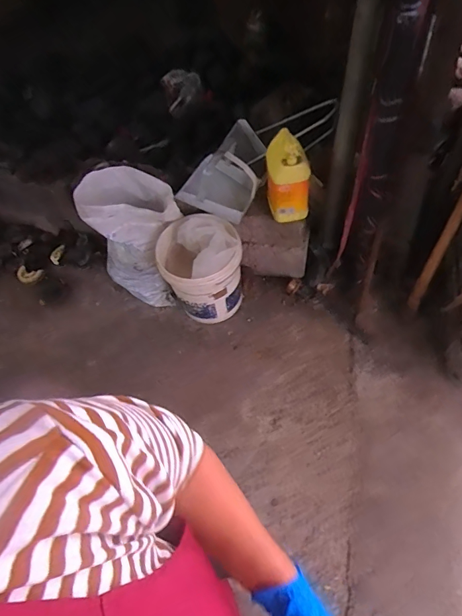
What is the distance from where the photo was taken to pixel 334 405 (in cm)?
148.9

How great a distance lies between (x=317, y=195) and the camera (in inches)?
66.10

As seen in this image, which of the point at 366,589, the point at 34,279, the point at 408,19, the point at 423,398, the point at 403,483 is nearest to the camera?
the point at 408,19

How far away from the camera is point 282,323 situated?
5.616ft

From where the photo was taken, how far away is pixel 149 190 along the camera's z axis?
1.58 meters

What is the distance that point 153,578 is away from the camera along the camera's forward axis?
9.92 inches

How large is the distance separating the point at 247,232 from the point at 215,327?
408mm

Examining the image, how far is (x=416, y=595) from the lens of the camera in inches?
44.90

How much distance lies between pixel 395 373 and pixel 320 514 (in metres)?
0.57

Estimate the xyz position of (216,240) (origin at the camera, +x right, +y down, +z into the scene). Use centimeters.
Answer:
(-5.1, -24.2, 147.1)

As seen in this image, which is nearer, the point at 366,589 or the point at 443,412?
the point at 366,589

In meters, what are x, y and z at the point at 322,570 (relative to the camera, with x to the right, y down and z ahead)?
(0.269, 0.769, 1.209)

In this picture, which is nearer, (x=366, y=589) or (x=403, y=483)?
(x=366, y=589)

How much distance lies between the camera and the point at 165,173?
5.954 ft

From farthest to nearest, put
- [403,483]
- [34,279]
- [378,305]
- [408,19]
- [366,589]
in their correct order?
1. [34,279]
2. [378,305]
3. [403,483]
4. [366,589]
5. [408,19]

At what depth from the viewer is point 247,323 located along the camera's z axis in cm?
171.7

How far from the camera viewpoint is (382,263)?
5.323ft

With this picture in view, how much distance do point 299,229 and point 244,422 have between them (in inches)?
30.10

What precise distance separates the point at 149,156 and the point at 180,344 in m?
0.98

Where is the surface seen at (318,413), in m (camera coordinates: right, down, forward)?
(0.312, 0.378, 1.478)

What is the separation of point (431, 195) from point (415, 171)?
0.692ft

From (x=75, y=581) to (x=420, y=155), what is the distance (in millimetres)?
1596

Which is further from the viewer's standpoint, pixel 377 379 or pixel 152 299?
pixel 152 299
